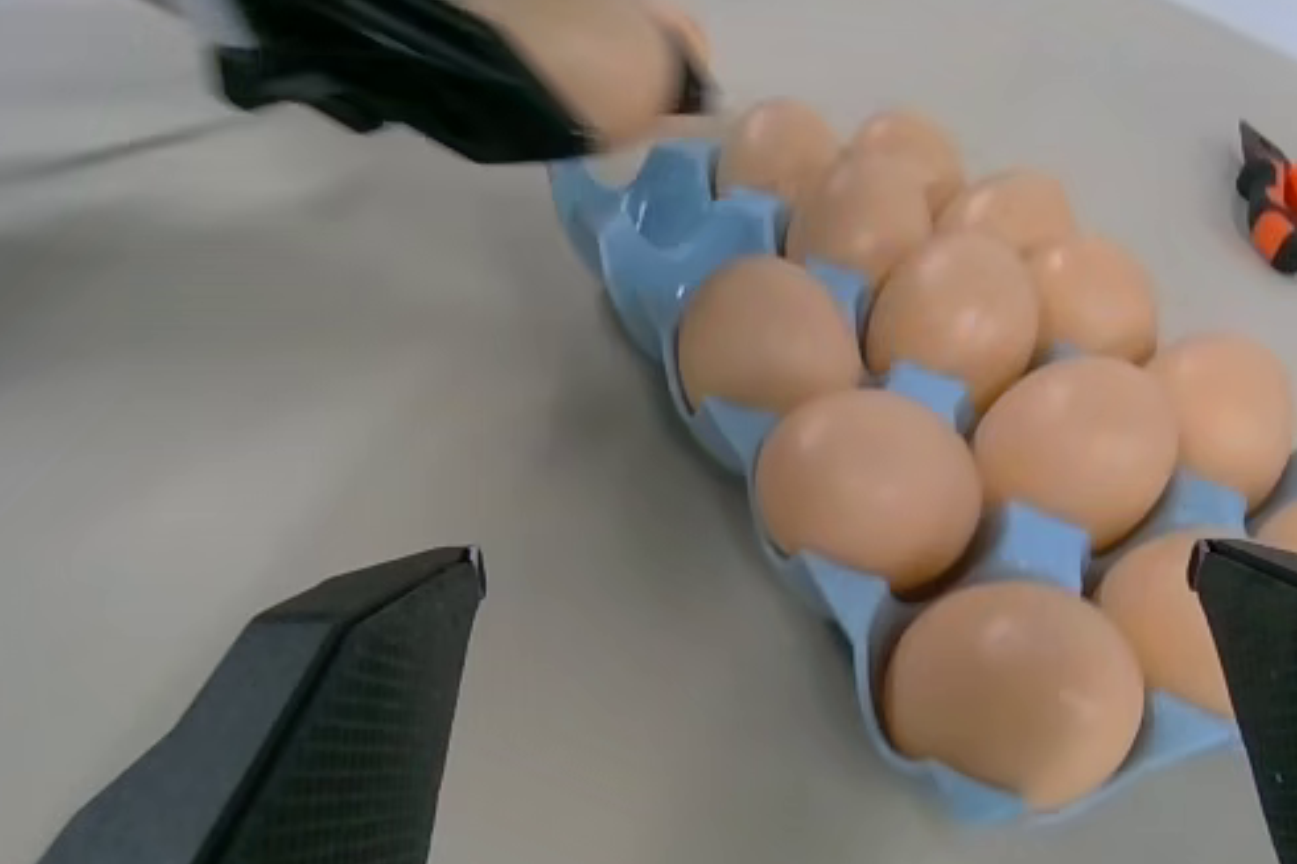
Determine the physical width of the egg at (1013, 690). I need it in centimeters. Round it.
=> 4 centimeters
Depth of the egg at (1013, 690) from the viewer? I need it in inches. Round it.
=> 7 inches
